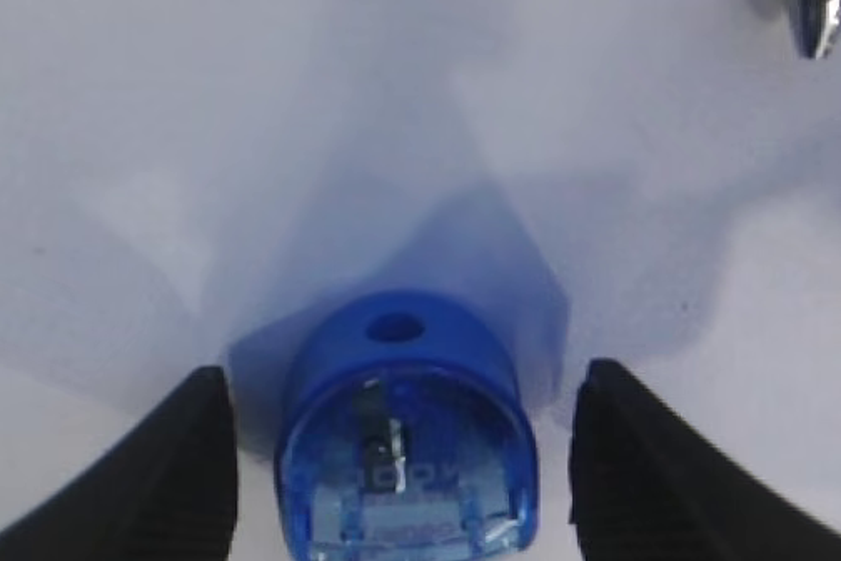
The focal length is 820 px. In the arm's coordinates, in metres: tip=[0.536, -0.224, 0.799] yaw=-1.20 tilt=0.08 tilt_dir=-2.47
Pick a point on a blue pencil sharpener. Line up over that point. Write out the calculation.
Blue pencil sharpener: pixel (406, 439)
Where the gripper would land: (400, 387)
Offset right in the picture ≈ 0.000 m
Offset up in the picture ≈ 0.003 m
Picture right, in the arm's axes = (cos(yaw), sin(yaw)) = (cos(-1.20), sin(-1.20)) = (0.362, -0.932)
Picture up, in the arm's axes = (-sin(yaw), cos(yaw)) = (0.932, 0.362)
Move = offset right * picture right + offset up * picture up = 0.000 * (0.362, -0.932) + 0.003 * (0.932, 0.362) = (0.003, 0.001) m
New position = tip + move = (0.536, -0.224) + (0.003, 0.001) = (0.539, -0.223) m
Distance to move = sqrt(0.003^2 + 0.001^2) = 0.003 m
Lined up before moving (within 0.02 m)? 0.003 < 0.02, so yes
